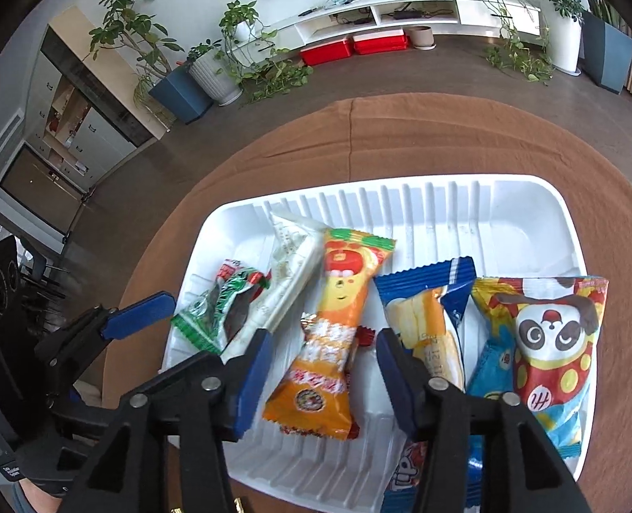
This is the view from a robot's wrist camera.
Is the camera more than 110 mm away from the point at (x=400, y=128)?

yes

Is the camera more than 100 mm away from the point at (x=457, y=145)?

yes

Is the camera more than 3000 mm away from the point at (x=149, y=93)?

no

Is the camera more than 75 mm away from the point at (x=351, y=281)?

yes

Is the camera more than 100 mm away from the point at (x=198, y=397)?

no

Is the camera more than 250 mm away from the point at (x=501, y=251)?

no

